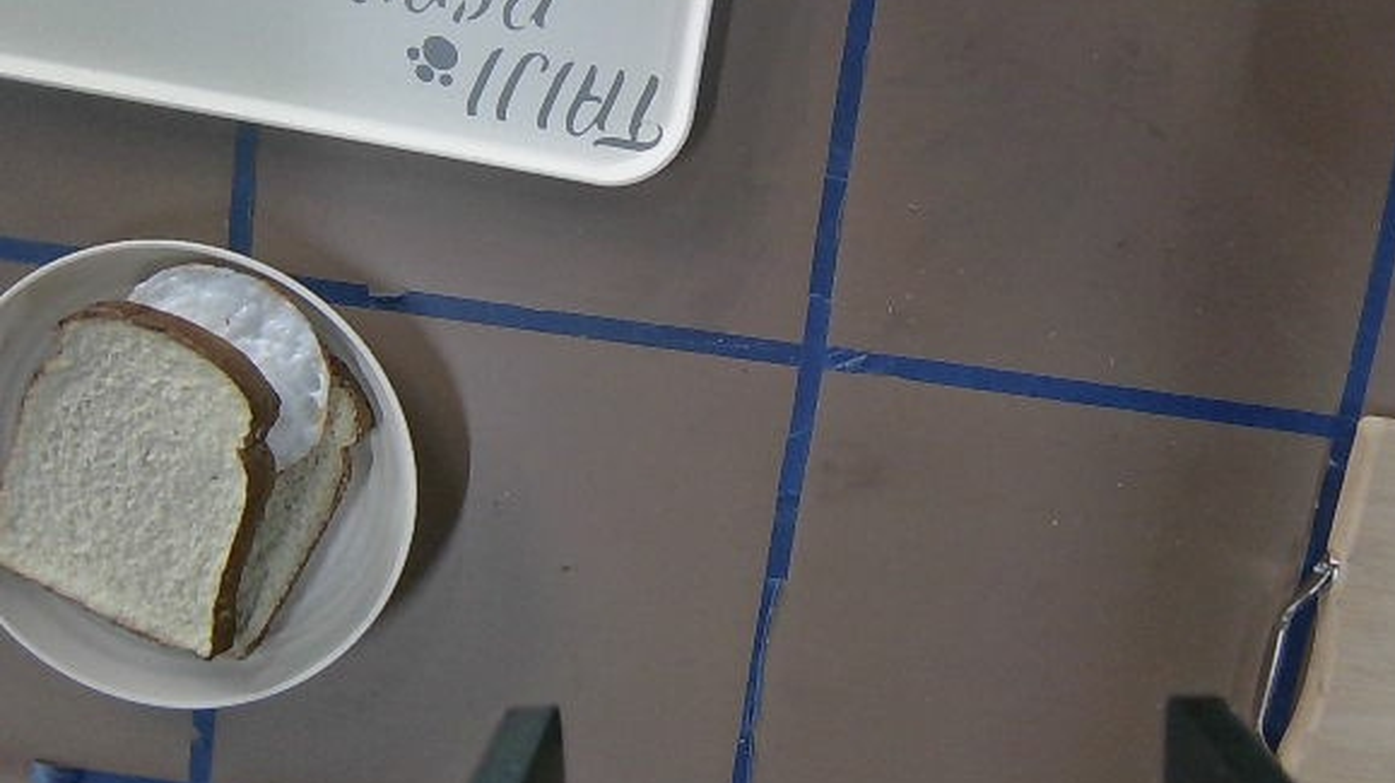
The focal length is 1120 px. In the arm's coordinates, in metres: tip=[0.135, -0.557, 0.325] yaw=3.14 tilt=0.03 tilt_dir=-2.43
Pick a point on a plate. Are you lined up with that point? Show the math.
Plate: at (345, 586)
Going straight down, the gripper lands at: (788, 401)
Error right in the image ~ -0.192 m
Error up in the image ~ -0.074 m
Image right, in the arm's axes = (cos(yaw), sin(yaw)) = (cos(3.14), sin(3.14)) = (-1.000, 0.002)
Image up, in the arm's axes = (-sin(yaw), cos(yaw)) = (-0.002, -1.000)
Move = error right * image right + error up * image up = -0.192 * (-1.000, 0.002) + (-0.074) * (-0.002, -1.000) = (0.192, 0.074) m
New position = tip + move = (0.135, -0.557) + (0.192, 0.074) = (0.327, -0.483) m
Length of the move = sqrt(0.192**2 + 0.074**2) = 0.206 m
Lined up (within 0.02 m)? 0.206 >= 0.02, so no
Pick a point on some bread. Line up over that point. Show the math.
Bread: at (136, 480)
Going straight down, the gripper lands at: (788, 401)
Error right in the image ~ -0.261 m
Error up in the image ~ -0.019 m
Image right, in the arm's axes = (cos(yaw), sin(yaw)) = (cos(3.14), sin(3.14)) = (-1.000, 0.002)
Image up, in the arm's axes = (-sin(yaw), cos(yaw)) = (-0.002, -1.000)
Move = error right * image right + error up * image up = -0.261 * (-1.000, 0.002) + (-0.019) * (-0.002, -1.000) = (0.261, 0.018) m
New position = tip + move = (0.135, -0.557) + (0.261, 0.018) = (0.396, -0.539) m
Length of the move = sqrt(0.261**2 + 0.018**2) = 0.262 m
Lined up already (within 0.02 m)? 0.262 >= 0.02, so no
